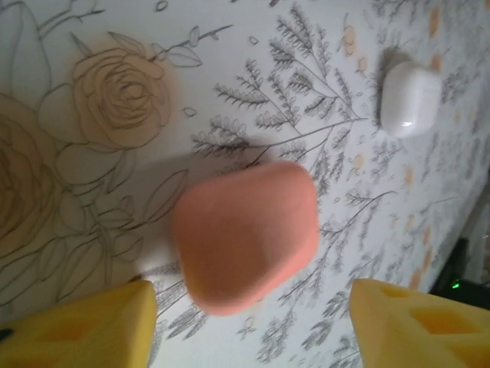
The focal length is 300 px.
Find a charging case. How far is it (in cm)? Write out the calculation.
Location: (410, 100)
Endpoints: (406, 137), (415, 63)
Size in pixels = √((415 - 406)² + (137 - 63)²) = 75 px
Physical size ≈ 4.3 cm
Distance = focal length × physical size / size in pixels = 300 × 4.3 / 75 = 17.2 cm
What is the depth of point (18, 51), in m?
0.063
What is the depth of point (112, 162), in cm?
8.1
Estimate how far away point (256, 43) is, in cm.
10.9
